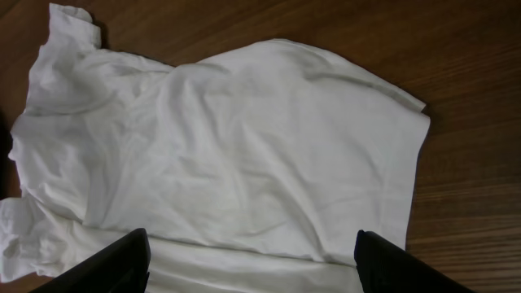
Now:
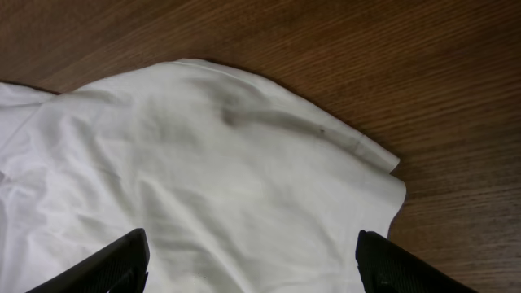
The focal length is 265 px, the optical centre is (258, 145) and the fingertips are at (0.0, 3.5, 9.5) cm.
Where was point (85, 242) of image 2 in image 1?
[181, 176]
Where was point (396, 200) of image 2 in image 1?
[423, 129]
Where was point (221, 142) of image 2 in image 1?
[297, 95]
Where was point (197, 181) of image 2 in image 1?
[276, 125]
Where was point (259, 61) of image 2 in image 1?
[327, 42]
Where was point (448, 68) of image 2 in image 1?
[459, 43]
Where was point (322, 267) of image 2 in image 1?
[367, 186]
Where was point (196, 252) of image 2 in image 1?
[269, 179]
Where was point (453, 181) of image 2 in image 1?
[465, 121]
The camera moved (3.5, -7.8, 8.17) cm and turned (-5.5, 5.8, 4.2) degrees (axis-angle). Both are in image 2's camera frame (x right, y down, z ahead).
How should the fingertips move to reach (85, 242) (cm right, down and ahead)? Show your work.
Same point in image 1: (181, 176)
Lens distortion: small
Corrected for the turn = (181, 176) rotated by (5.5, -5.8, -4.2) degrees = (153, 158)
Disparity in y = 158 − 242 = -84 px
Pixels from centre = 158 − 145 = 13 px
Depth = (focal length × move down − pixels from centre × move ahead) ÷ disparity = (265 × (-7.8) − 13 × 8.17) ÷ (-84) = (-2067 − 106.21) ÷ (-84) = -2173.21 ÷ (-84) = 25.9 cm
Right of the camera ≈ -17.0 cm
Down from the camera ≈ 9.6 cm
Offset = (right, down, depth) − fingertips = (-17.0, 9.6, 25.9) − (0.0, 3.5, 9.5) = (-17.0, 6.1, 16.4) cm
Between the fingers? no
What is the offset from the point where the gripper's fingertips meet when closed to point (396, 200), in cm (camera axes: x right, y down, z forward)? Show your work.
Same point in image 1: (423, 129)
Lens distortion: small
Corrected for the turn = (423, 129) rotated by (5.5, -5.8, -4.2) degrees = (387, 94)
Disparity in y = 94 − 200 = -106 px
Pixels from centre = 94 − 145 = -51 px
Depth = (focal length × move down − pixels from centre × move ahead) ÷ disparity = (265 × (-7.8) − (-51) × 8.17) ÷ (-106) = (-2067 − (-416.67)) ÷ (-106) = -1650.33 ÷ (-106) = 15.6 cm
Right of the camera = (x − centre x) × depth ÷ focal length = (396 − 258) × 15.6 ÷ 265 = 8.1 cm
Down from the camera = (y − centre y) × depth ÷ focal length = (200 − 145) × 15.6 ÷ 265 = 3.2 cm
Offset = (right, down, depth) − fingertips = (8.1, 3.2, 15.6) − (0.0, 3.5, 9.5) = (8.1, -0.3, 6.1) cm
Between the fingers? no
